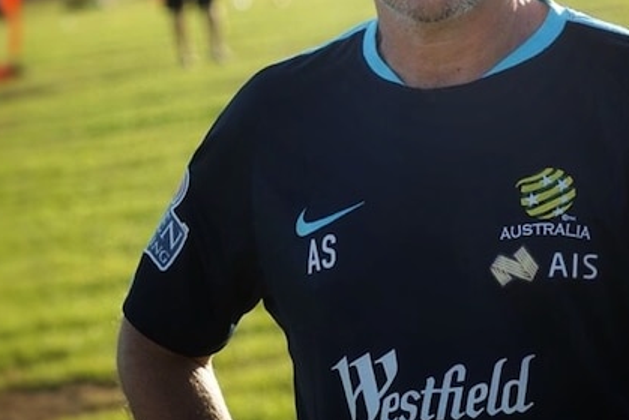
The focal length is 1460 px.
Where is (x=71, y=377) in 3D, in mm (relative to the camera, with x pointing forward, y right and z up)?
(7025, -1158, -796)

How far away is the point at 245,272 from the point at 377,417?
1.46 feet

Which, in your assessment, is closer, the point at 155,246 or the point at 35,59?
the point at 155,246

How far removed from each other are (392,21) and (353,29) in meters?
0.22

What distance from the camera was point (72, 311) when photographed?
805 cm

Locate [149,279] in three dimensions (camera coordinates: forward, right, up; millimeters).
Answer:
(2795, -314, -132)

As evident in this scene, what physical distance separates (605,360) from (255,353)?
14.8 ft

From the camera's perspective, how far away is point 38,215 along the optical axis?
34.8 ft

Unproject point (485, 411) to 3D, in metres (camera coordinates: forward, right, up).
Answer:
(2.38, 0.28, -0.33)

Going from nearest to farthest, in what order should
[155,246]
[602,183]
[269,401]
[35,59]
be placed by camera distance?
[602,183] < [155,246] < [269,401] < [35,59]

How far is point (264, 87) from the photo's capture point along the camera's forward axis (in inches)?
107

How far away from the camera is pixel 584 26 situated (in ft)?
8.09

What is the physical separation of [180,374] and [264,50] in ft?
43.3

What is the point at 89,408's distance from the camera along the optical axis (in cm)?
662

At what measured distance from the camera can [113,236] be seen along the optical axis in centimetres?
936

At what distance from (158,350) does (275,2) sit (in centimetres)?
1989

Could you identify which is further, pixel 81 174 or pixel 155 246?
pixel 81 174

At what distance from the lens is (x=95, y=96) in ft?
50.5

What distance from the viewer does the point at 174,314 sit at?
277 cm

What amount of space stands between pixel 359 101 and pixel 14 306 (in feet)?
20.5

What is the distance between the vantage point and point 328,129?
2.60 meters

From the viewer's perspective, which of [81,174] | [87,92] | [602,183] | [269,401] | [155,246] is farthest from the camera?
[87,92]

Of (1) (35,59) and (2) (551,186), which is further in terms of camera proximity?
(1) (35,59)
